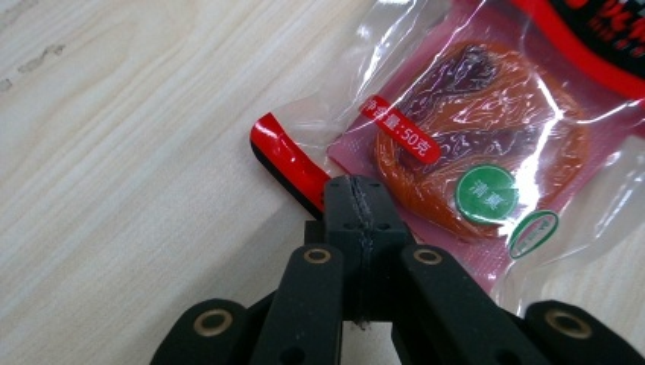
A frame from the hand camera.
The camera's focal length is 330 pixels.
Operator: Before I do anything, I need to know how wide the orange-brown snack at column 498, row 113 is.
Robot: 6.1 cm, roughly.
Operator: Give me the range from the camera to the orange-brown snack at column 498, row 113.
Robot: Somewhere near 10.0 cm.
